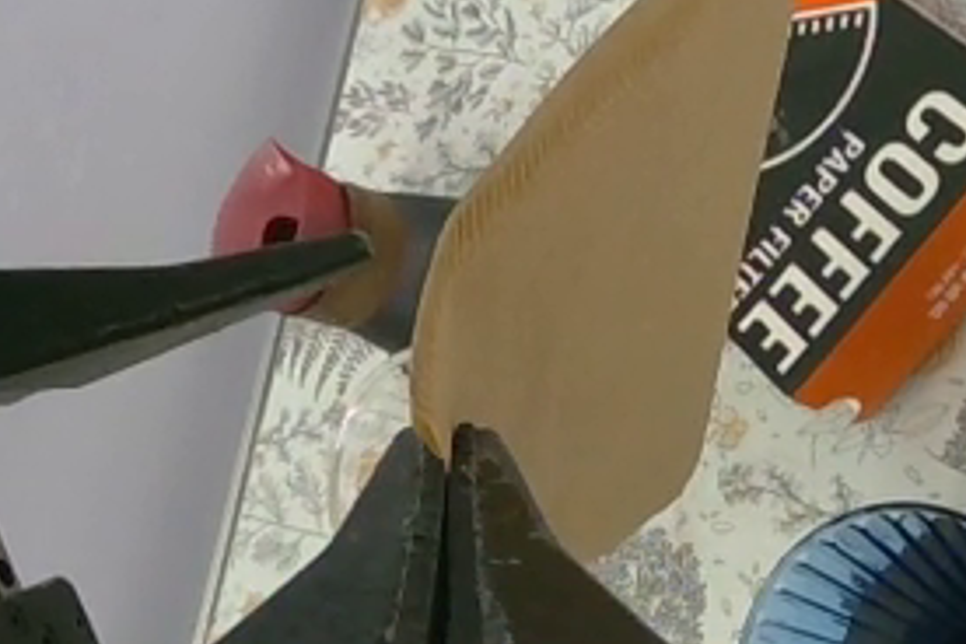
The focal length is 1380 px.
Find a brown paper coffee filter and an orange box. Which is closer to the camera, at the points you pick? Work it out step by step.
Brown paper coffee filter: pixel (572, 320), depth ≈ 17.6 cm
Orange box: pixel (915, 169), depth ≈ 46.2 cm
Depths: 17.6 < 46.2
Answer: brown paper coffee filter
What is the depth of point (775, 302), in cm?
48.9
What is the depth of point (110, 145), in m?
0.833
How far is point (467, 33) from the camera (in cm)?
75.6
